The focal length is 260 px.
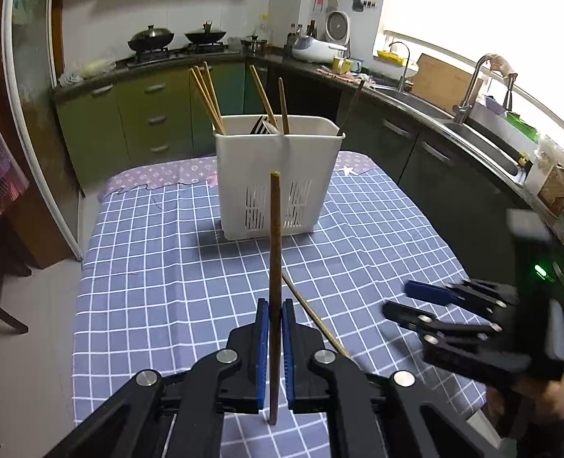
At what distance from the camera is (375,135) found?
0.939 meters

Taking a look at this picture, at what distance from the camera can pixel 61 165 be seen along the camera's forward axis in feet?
3.456

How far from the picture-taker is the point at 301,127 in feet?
1.020

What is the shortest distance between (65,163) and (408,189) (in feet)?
6.163

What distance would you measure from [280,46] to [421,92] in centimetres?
128.7

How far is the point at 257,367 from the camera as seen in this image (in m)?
0.073

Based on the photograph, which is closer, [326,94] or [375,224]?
[375,224]

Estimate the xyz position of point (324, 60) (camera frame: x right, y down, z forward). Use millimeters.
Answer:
(266, -1045, 1318)

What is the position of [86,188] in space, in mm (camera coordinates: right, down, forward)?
(-1379, -311, 1403)

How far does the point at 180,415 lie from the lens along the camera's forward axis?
4.8cm

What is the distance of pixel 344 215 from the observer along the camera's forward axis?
1.396 ft

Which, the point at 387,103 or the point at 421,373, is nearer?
the point at 421,373

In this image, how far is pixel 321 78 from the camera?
40.94 inches

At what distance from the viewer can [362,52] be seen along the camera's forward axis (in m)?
1.325

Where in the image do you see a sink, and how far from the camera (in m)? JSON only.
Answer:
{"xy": [482, 147], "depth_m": 0.772}

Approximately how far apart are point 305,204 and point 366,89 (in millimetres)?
889

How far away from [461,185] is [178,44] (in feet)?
6.929

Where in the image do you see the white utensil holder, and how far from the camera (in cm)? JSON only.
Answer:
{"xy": [246, 163], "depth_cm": 26.7}

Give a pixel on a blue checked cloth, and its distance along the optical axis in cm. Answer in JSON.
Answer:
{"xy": [160, 287], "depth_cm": 28.4}

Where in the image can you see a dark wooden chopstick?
[274,246]
